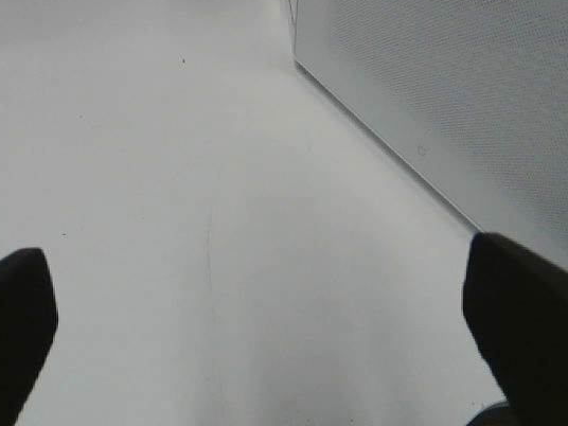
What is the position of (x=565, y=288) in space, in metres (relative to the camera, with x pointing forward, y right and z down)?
(0.096, 0.049, 0.013)

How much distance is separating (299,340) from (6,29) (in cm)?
47.8

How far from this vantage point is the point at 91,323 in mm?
373

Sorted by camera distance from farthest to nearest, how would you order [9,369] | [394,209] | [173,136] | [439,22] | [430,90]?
[173,136] > [394,209] > [430,90] > [439,22] > [9,369]

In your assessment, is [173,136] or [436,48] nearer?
[436,48]

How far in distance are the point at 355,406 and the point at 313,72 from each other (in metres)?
0.311

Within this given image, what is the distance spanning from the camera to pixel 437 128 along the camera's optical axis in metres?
0.398

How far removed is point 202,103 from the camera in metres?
0.504

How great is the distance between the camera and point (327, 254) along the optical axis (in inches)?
16.11

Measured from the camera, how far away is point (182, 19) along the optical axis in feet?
1.910

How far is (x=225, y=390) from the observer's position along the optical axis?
34.9 cm

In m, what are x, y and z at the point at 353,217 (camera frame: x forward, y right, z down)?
(0.430, 0.056, 0.004)

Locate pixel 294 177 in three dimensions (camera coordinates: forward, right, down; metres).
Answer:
(0.453, 0.009, -0.031)

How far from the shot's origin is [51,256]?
40.2cm

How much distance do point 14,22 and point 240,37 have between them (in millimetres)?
259

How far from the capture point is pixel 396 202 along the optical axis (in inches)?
17.29

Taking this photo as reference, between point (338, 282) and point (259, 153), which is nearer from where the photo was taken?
point (338, 282)

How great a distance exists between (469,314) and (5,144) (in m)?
0.462

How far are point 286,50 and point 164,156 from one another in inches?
7.41

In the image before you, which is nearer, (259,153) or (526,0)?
(526,0)

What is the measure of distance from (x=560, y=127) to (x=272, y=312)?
0.218 metres

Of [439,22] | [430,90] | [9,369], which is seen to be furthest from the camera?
[430,90]

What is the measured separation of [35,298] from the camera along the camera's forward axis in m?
0.111
